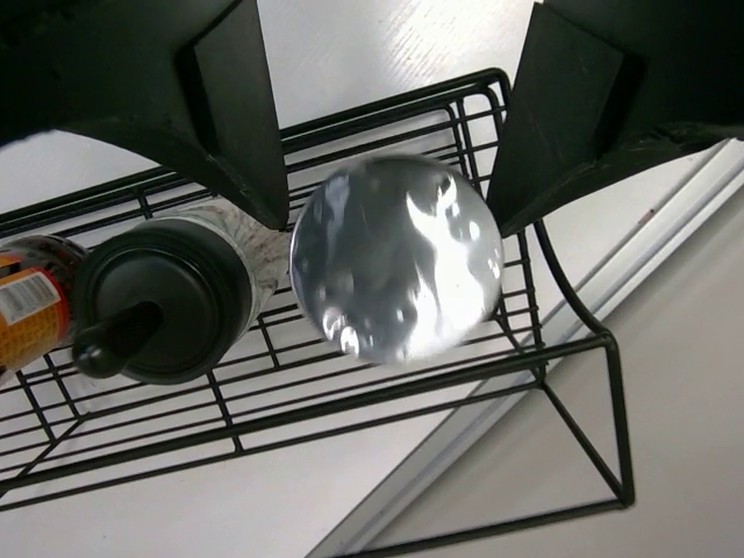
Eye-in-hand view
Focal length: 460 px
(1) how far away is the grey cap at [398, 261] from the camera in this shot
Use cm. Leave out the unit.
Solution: 12.4
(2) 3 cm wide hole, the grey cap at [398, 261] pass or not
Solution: No
